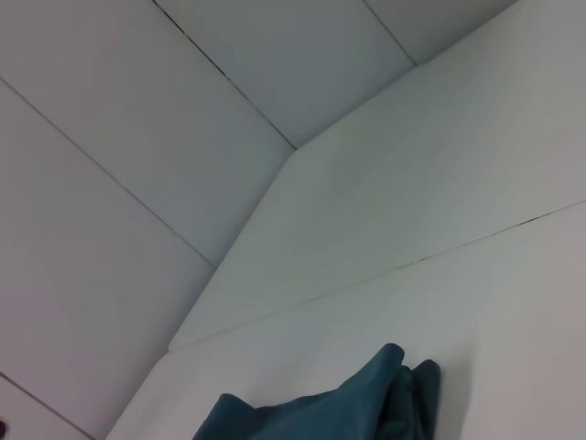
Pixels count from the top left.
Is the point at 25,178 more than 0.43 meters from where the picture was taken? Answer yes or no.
Yes.

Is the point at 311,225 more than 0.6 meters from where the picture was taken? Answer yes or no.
Yes.

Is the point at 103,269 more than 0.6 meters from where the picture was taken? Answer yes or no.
Yes.

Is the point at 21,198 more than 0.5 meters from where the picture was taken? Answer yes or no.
Yes.

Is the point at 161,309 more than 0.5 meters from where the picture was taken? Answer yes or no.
Yes.

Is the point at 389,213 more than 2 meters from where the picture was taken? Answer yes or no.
No.

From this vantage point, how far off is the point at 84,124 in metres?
~1.059 meters.

